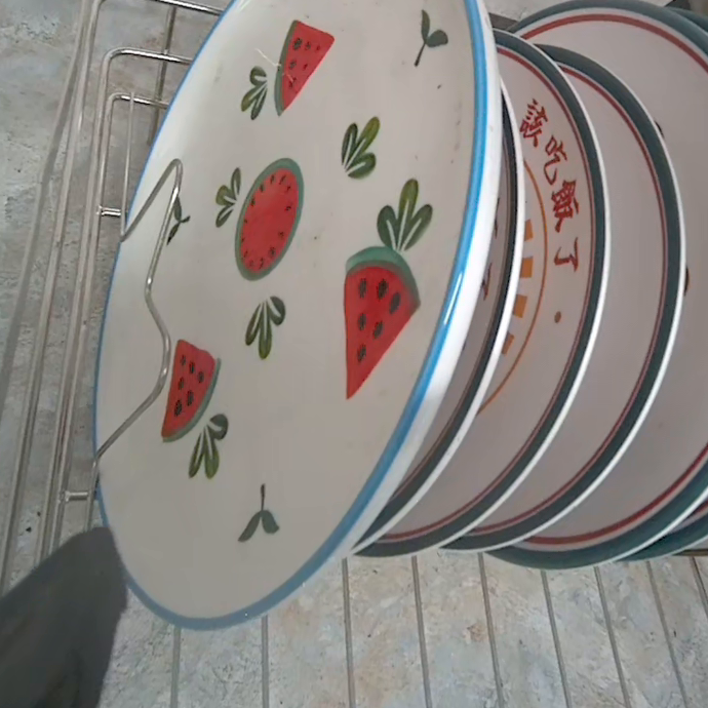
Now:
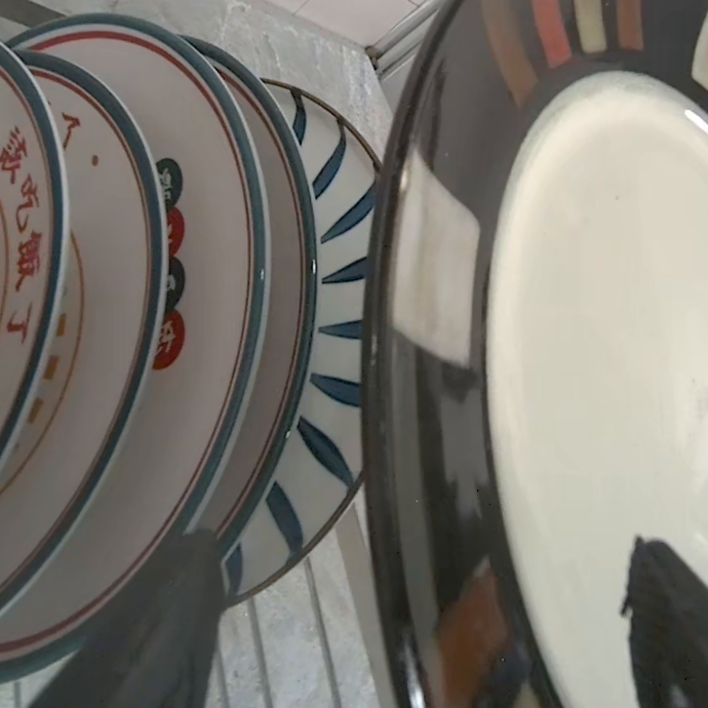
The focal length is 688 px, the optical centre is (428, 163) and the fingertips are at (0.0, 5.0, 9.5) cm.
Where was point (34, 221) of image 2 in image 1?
[564, 172]
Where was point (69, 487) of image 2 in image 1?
[631, 393]
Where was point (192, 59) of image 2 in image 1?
[672, 21]
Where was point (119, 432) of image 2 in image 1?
[662, 350]
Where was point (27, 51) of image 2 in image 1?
[520, 42]
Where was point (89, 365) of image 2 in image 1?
[630, 289]
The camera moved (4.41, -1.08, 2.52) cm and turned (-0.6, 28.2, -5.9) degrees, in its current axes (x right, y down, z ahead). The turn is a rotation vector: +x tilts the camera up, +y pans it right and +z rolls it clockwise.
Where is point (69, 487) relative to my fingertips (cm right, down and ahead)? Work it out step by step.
Match in image 1: (631, 393)
Lens distortion: small
Without the rotation = (631, 393) rotated by (0.6, -28.2, 5.9) degrees = (261, 384)
Shift in x = 261 - 69 = 192 px
Pixels from centre = 261 - 428 = -167 px
Depth = (focal length × move right - pixels from centre × move ahead) / shift = (688 × 4.41 - (-167) × 2.52) / 192 = (3034.08 - (-420.84)) / 192 = 3454.92 / 192 = 18.0 cm
Right of the camera ≈ -9.4 cm
Down from the camera ≈ 7.9 cm
From the fingertips = (right, down, depth) - fingertips = (-9.4, 7.9, 18.0) - (0.0, 5.0, 9.5) = (-9.4, 2.9, 8.5) cm
Between the fingers? no
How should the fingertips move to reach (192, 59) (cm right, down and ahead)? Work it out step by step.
Match in image 1: (672, 21)
Lens distortion: small
Without the rotation = (672, 21) rotated by (0.6, -28.2, 5.9) degrees = (337, 28)
Shift in x = 337 - 192 = 145 px
Pixels from centre = 337 - 428 = -91 px
Depth = (focal length × move right - pixels from centre × move ahead) / shift = (688 × 4.41 - (-91) × 2.52) / 145 = (3034.08 - (-229.32)) / 145 = 3263.4 / 145 = 22.5 cm
Right of the camera ≈ -7.7 cm
Down from the camera ≈ -3.2 cm
From the fingertips = (right, down, depth) - fingertips = (-7.7, -3.2, 22.5) - (0.0, 5.0, 9.5) = (-7.7, -8.2, 13.0) cm
Between the fingers? no
